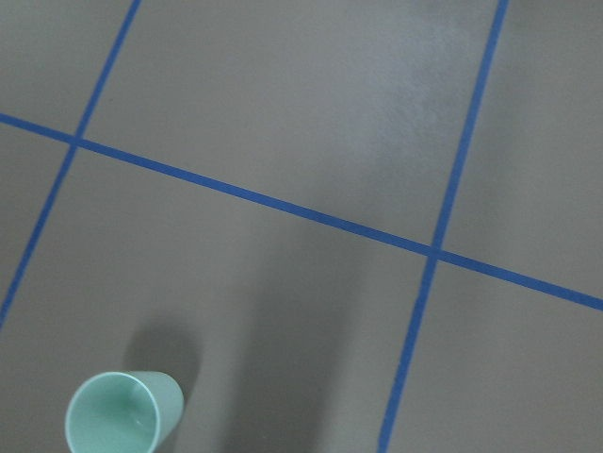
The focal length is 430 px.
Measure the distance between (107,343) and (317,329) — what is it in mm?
212

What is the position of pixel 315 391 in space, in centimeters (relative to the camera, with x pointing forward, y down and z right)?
(41.0, 15.7, 1.3)

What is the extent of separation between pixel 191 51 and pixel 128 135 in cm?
11.9

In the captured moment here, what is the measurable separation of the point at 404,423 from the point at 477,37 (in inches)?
15.67

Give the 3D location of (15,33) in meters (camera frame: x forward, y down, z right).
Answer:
(0.521, -0.231, -0.345)

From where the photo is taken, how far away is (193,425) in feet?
1.36

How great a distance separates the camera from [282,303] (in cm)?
42.9

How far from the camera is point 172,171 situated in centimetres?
46.7

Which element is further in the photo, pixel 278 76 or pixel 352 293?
pixel 278 76

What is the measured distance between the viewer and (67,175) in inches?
18.84

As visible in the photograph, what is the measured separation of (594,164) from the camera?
42.6 centimetres

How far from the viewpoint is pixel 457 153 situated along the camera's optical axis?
0.44 metres

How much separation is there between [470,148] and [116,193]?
375 mm

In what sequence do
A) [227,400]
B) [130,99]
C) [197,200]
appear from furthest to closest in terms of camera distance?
[130,99], [197,200], [227,400]

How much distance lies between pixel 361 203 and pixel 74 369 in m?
0.33

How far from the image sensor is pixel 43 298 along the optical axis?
453 millimetres

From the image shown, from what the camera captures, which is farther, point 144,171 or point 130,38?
point 130,38

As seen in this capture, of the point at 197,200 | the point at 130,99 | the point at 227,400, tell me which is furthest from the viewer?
the point at 130,99

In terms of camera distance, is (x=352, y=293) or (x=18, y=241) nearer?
(x=352, y=293)

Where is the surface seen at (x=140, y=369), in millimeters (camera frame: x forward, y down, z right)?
(429, 143, -159)

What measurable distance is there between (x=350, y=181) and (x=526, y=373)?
0.24m

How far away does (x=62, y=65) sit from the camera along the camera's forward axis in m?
0.51

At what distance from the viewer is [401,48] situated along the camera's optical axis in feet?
1.54
